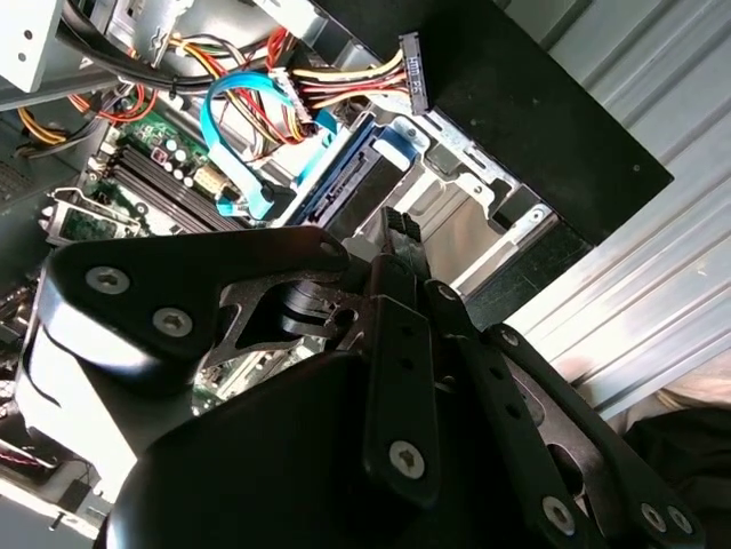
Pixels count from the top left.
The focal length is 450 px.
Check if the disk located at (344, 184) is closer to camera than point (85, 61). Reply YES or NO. YES
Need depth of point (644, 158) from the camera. about 15.8 cm
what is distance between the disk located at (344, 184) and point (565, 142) about 9.0 cm
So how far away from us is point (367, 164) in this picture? about 19.5 cm
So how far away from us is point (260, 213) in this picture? about 16.0 cm
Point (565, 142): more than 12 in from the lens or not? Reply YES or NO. NO
